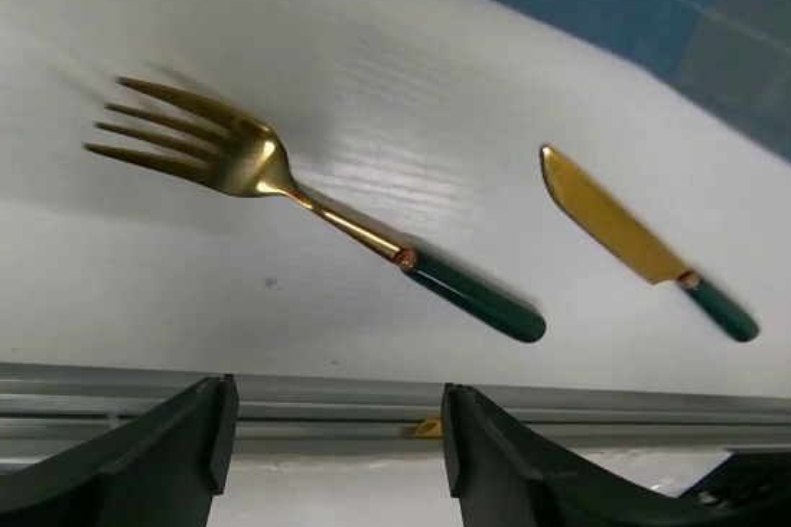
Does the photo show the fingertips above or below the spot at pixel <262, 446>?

above

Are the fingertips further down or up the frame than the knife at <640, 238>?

down

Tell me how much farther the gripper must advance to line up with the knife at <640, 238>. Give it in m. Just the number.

0.093

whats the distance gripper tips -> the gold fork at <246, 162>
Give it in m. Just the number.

0.069

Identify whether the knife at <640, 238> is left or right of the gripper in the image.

right

